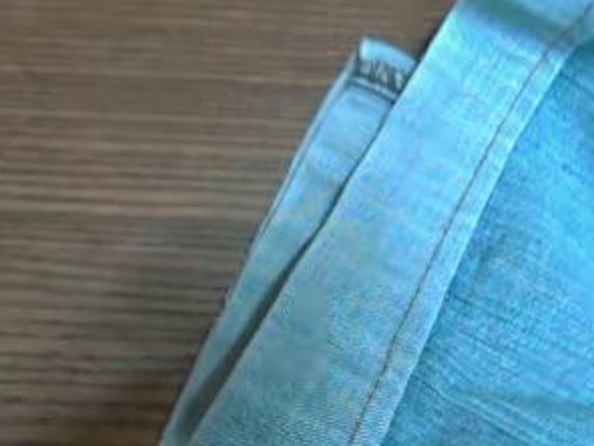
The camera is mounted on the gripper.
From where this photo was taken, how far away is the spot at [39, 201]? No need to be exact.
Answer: Approximately 7 in.
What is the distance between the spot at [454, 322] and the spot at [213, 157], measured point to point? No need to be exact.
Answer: Close to 3 in.
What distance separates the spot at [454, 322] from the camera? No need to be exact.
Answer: Its depth is about 7 in.
